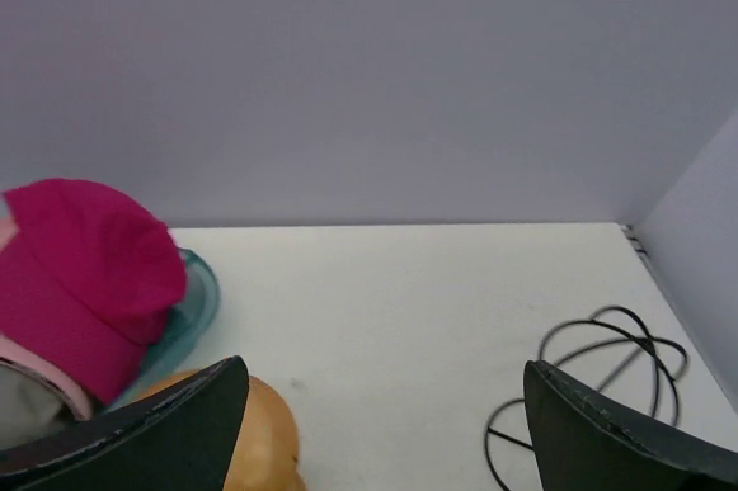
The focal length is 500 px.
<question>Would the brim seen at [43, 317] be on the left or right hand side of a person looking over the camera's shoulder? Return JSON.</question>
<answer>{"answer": "left"}</answer>
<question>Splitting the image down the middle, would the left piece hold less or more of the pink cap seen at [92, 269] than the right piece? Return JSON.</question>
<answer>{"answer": "more"}</answer>
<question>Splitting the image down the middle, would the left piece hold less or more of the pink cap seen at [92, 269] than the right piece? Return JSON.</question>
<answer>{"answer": "more"}</answer>
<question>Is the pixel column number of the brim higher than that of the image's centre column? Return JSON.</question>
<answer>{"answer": "no"}</answer>
